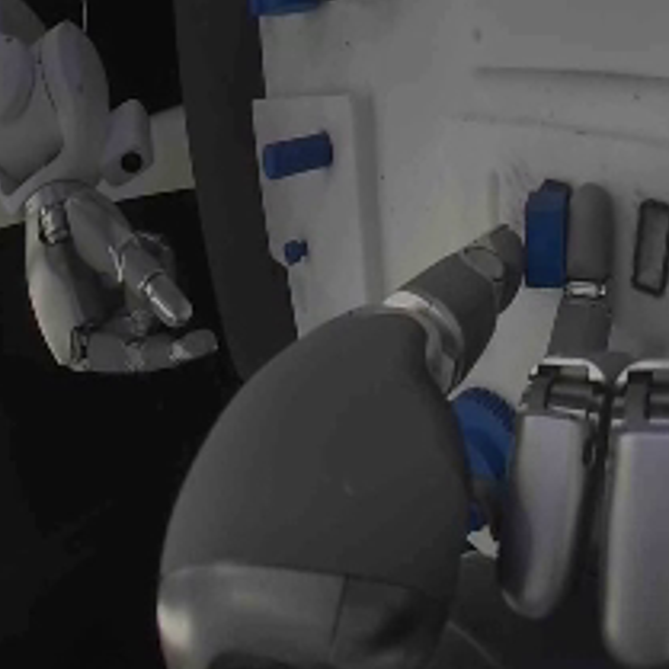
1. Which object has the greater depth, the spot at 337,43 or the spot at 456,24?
The spot at 337,43
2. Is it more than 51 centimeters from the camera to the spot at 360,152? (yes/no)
No
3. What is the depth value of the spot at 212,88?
43.5 centimeters
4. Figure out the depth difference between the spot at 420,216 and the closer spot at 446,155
3.5 centimeters
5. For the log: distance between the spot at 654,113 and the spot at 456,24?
8.7 centimeters
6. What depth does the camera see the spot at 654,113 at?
9.7 centimeters
